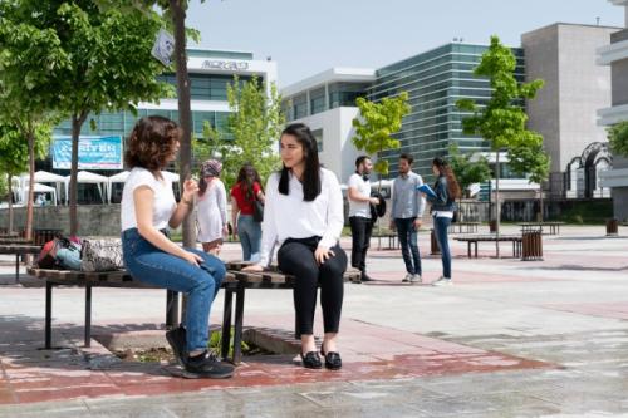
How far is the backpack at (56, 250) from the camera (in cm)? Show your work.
Endpoints: (36, 261), (81, 261)
Actual size ≈ 29.8 cm
Apparent size = 81 − 36 = 45 px
Focal length ≈ 900 px
Depth = focal length × actual size / apparent size = 900 × 29.8 / 45 = 596.0 cm
